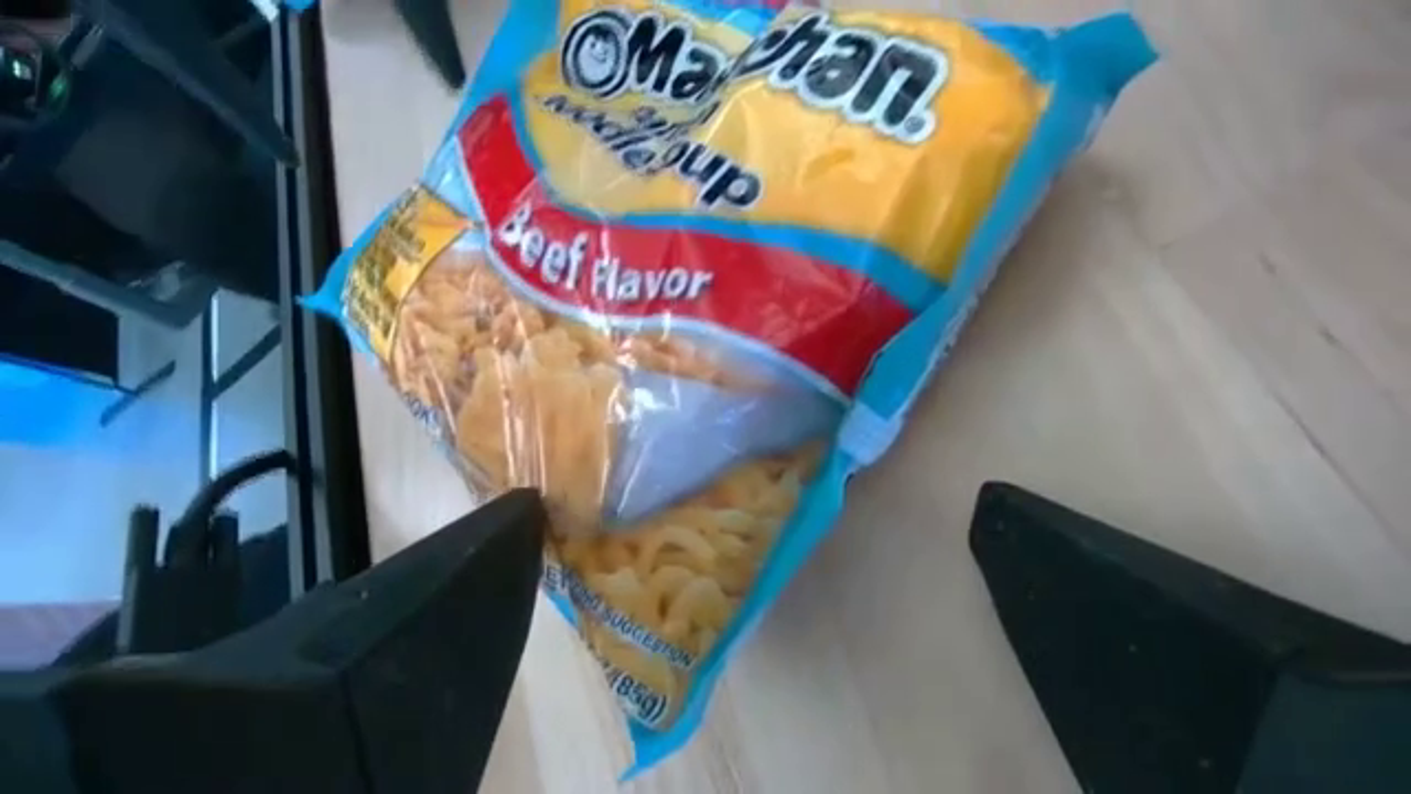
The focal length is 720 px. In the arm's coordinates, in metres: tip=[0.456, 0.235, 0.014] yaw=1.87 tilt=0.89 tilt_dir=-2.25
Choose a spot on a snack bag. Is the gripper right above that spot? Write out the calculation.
Snack bag: at (653, 298)
Going straight down, the gripper lands at: (774, 522)
Error right in the picture ≈ -0.008 m
Error up in the picture ≈ 0.030 m
Picture right, in the arm's axes = (cos(yaw), sin(yaw)) = (cos(1.87), sin(1.87)) = (-0.295, 0.956)
Picture up, in the arm's axes = (-sin(yaw), cos(yaw)) = (-0.956, -0.295)
Move = error right × picture right + error up × picture up = -0.008 × (-0.295, 0.956) + 0.030 × (-0.956, -0.295) = (-0.026, -0.016) m
Goal = tip + move = (0.456, 0.235) + (-0.026, -0.016) = (0.430, 0.219) m
Distance to move = √((-0.026)² + (-0.016)²) = 0.031 m
Lined up (within 0.02 m)? 0.031 ≥ 0.02, so no
